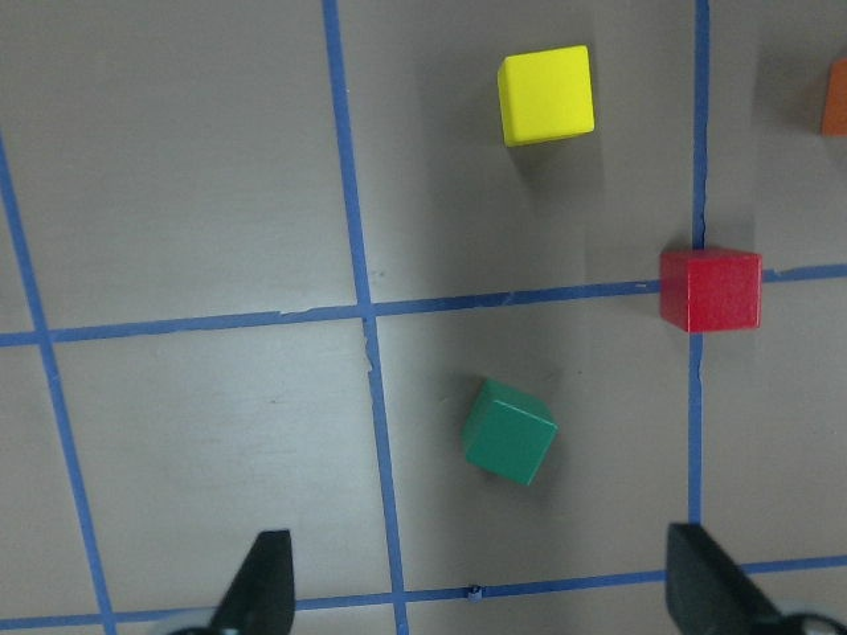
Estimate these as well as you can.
sideways move to the small matte red block near x=710, y=285 (mm) = right by 168
the small matte red block near x=710, y=285 distance along gripper axis (mm) = 245
gripper-frame up/down to the yellow cube near x=545, y=85 (mm) = up by 173
fingers-to-small matte red block near x=710, y=285 vertical offset, tool frame (mm) = up by 53
forward TCP travel left to the yellow cube near x=545, y=85 (mm) = 228
the green cube near x=510, y=430 offset from gripper (L/R) (mm) = right by 42
